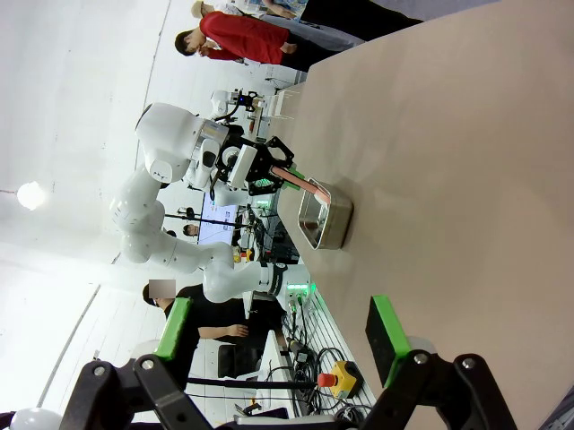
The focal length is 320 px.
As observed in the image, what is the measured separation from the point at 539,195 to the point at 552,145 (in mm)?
52

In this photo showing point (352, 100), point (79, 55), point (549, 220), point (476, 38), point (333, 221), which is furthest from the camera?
point (79, 55)

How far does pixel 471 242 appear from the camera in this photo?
337 mm

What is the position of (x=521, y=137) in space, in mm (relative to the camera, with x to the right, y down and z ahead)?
(248, -90, 275)

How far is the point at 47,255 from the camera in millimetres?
3543

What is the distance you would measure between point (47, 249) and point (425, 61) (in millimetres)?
4760

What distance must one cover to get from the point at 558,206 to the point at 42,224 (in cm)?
480.4

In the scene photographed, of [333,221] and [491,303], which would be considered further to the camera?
[333,221]

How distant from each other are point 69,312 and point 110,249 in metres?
1.14

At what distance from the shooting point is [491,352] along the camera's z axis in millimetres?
274

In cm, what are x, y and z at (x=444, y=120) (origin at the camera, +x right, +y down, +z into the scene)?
(22.0, -14.3, 40.7)

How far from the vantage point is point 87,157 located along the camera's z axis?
3.40m

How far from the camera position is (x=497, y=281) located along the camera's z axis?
0.950ft

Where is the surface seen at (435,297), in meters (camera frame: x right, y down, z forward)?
(0.189, 0.098, 0.381)

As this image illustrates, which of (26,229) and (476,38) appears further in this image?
(26,229)

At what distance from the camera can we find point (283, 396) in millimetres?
1157

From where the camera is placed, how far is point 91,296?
10.644 ft

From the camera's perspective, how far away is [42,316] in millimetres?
2615

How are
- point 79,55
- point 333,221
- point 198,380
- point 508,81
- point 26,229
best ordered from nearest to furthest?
point 508,81 → point 333,221 → point 198,380 → point 79,55 → point 26,229

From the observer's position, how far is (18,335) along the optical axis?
223.1 cm

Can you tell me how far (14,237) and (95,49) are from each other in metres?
2.79

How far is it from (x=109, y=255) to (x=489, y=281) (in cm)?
439.6

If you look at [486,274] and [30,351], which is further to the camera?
[30,351]
